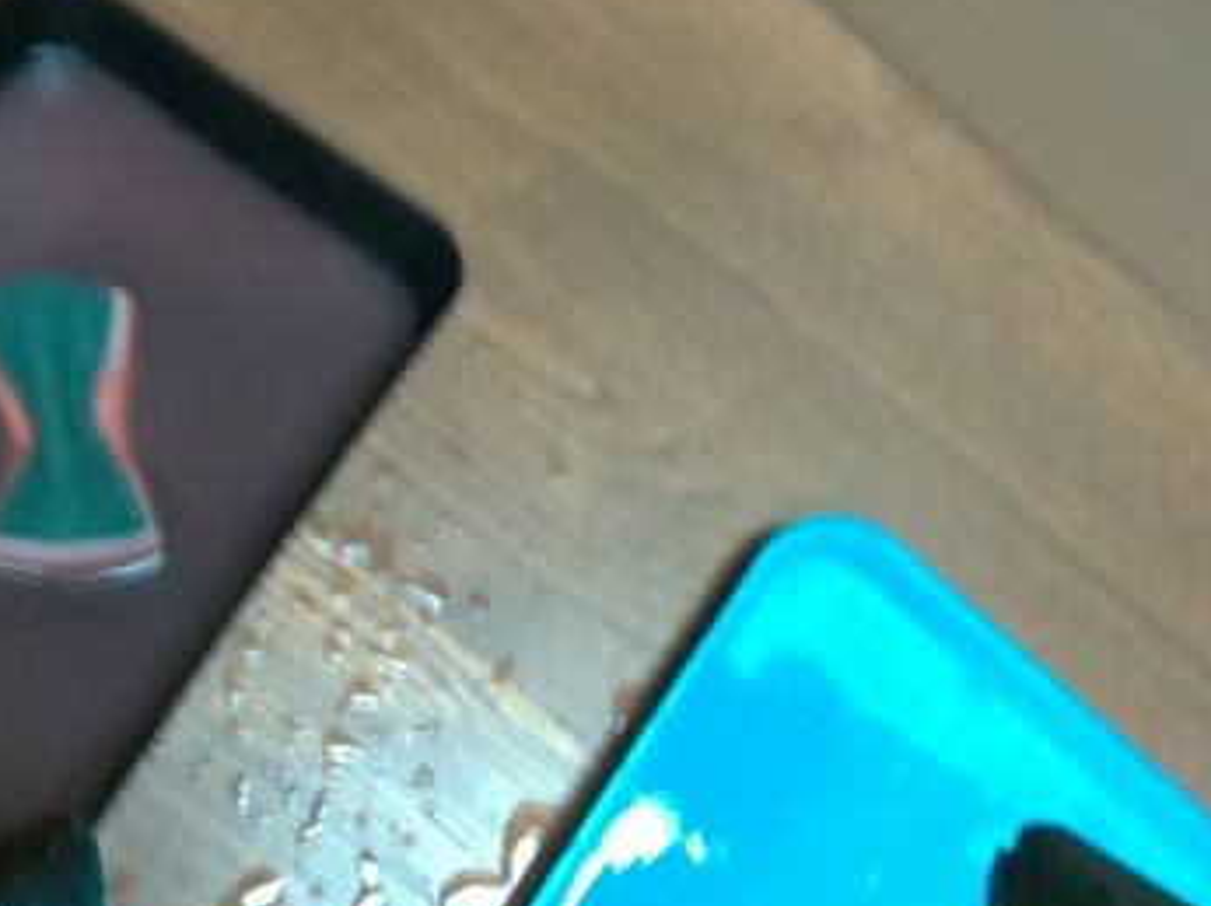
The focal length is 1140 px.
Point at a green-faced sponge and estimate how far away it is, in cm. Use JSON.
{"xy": [68, 533], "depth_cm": 35.0}
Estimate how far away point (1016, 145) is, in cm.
58.1
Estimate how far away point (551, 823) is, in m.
0.404
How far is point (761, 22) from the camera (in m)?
0.555
